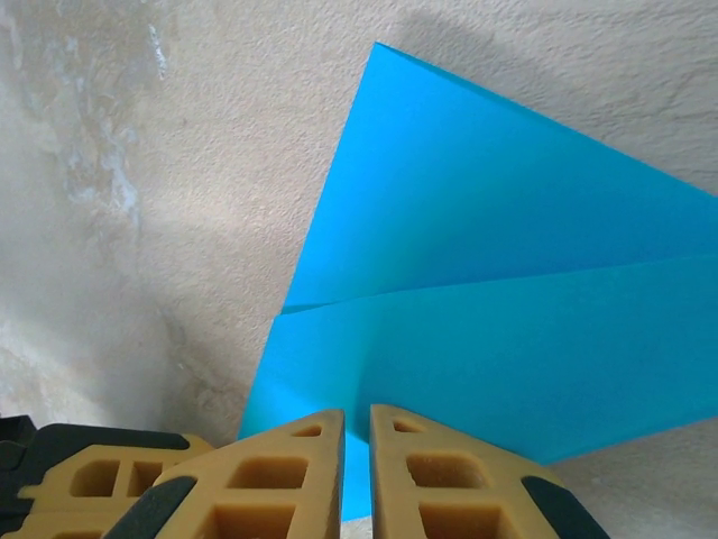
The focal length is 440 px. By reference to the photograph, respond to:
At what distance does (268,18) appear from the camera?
88mm

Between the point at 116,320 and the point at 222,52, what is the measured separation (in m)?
0.10

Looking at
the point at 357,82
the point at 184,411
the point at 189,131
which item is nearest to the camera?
the point at 357,82

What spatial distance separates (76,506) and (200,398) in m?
0.04

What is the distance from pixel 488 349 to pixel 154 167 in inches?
3.95

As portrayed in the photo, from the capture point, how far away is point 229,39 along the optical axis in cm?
9.5

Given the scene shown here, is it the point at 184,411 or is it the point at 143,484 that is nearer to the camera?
the point at 143,484

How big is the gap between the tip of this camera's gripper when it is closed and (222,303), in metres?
0.05

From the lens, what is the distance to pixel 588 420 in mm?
61

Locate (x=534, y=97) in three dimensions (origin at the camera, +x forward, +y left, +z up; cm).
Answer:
(6.7, -2.7, 2.6)

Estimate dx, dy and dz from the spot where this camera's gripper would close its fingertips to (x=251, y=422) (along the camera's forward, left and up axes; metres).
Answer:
(0.023, 0.029, -0.008)

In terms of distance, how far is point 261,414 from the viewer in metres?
0.11

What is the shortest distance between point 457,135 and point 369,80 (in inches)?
0.73

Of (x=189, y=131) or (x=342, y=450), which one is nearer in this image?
(x=342, y=450)

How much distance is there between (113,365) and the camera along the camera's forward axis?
16.5 centimetres

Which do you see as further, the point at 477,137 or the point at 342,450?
the point at 342,450

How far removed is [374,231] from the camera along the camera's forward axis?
76mm

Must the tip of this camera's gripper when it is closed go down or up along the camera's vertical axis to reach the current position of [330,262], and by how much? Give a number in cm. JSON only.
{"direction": "up", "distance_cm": 3.5}

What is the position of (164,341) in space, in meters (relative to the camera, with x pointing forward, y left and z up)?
(0.142, 0.062, -0.024)

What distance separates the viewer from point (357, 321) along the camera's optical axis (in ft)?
0.27

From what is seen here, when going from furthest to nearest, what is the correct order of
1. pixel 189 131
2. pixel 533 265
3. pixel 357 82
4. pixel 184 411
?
1. pixel 184 411
2. pixel 189 131
3. pixel 357 82
4. pixel 533 265

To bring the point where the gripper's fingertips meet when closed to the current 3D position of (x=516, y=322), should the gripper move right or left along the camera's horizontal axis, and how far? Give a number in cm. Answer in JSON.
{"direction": "right", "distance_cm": 2.3}

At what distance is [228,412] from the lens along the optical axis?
0.13m

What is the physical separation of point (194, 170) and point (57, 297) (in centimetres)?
10.6

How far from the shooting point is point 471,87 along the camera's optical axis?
0.07 m

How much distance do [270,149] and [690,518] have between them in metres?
0.10

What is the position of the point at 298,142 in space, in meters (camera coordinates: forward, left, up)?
(0.093, 0.012, 0.026)
